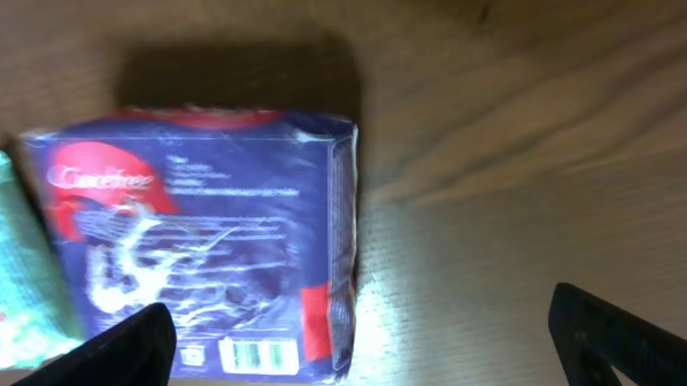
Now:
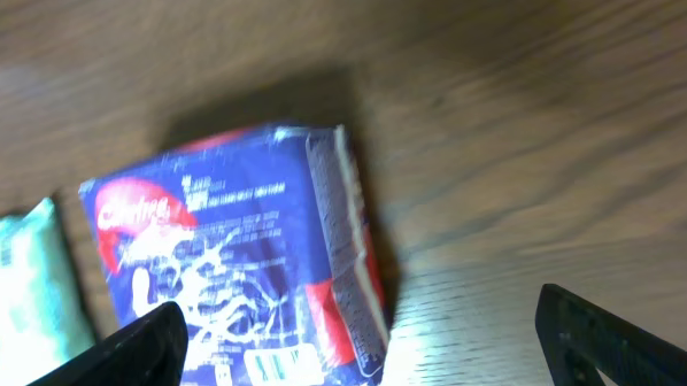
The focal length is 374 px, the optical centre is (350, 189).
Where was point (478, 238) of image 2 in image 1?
[520, 159]
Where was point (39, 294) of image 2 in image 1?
[11, 261]
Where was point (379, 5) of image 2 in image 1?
out of view
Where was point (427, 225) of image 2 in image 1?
[469, 150]
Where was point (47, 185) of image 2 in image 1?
out of view
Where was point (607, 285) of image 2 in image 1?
[639, 197]
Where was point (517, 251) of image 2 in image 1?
[558, 170]
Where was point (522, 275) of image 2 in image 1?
[561, 193]
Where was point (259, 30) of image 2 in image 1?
out of view
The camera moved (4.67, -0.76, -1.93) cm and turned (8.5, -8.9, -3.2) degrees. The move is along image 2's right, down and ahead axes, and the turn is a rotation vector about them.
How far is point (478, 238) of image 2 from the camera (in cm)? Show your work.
Match in image 1: (520, 159)
Lens distortion: small
Without the rotation = (520, 159) rotated by (-8.5, 8.9, 3.2) degrees = (596, 227)
Shift in x = 596 − 478 = 118 px
Pixels from centre = 596 − 350 = 246 px
Depth = (focal length × move right − pixels from centre × move ahead) ÷ shift = (374 × 4.67 − 246 × (-1.93)) ÷ 118 = (1746.58 − (-474.78)) ÷ 118 = 2221.36 ÷ 118 = 18.8 cm
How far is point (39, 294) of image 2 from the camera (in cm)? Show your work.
Match in image 1: (11, 261)
Lens distortion: small
Without the rotation = (11, 261) rotated by (-8.5, 8.9, 3.2) degrees = (91, 292)
Shift in x = 91 − 39 = 52 px
Pixels from centre = 91 − 350 = -259 px
Depth = (focal length × move right − pixels from centre × move ahead) ÷ shift = (374 × 4.67 − (-259) × (-1.93)) ÷ 52 = (1746.58 − 499.87) ÷ 52 = 1246.71 ÷ 52 = 24.0 cm
